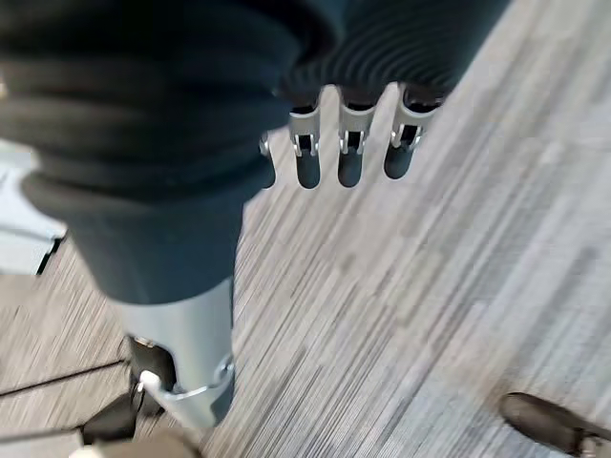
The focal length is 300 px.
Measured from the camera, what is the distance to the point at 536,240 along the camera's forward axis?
55.3 centimetres

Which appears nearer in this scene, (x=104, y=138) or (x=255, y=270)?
(x=104, y=138)

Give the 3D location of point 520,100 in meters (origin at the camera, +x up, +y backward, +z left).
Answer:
(0.299, -0.632, -0.478)

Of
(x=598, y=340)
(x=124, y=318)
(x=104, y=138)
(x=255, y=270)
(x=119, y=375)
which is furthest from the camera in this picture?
(x=119, y=375)

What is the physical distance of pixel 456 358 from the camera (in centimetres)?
58.0

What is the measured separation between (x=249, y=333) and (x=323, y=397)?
0.298m

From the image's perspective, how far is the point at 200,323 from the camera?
0.206ft

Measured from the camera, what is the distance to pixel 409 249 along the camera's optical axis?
2.265 feet

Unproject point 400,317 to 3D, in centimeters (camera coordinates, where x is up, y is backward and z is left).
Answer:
(-16.3, -66.3, -23.7)

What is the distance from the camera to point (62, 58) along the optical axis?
3.1 centimetres

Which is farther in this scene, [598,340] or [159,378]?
[598,340]

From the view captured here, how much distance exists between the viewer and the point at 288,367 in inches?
31.54

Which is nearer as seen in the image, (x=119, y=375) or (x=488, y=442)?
(x=488, y=442)

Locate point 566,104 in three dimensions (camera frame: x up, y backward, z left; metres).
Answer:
(0.269, -0.578, -0.530)

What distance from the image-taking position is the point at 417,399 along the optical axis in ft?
1.971

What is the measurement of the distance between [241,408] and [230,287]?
3.039 ft

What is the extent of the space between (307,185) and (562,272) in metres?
0.564

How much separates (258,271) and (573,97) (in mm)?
846

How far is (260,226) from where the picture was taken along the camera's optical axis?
3.356 feet

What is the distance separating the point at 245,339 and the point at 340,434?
375 mm

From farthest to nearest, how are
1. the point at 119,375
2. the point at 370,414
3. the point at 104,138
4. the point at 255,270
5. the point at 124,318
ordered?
the point at 119,375 > the point at 255,270 > the point at 370,414 > the point at 124,318 > the point at 104,138

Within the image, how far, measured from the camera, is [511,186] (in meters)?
0.598

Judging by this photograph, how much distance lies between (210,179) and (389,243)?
721mm
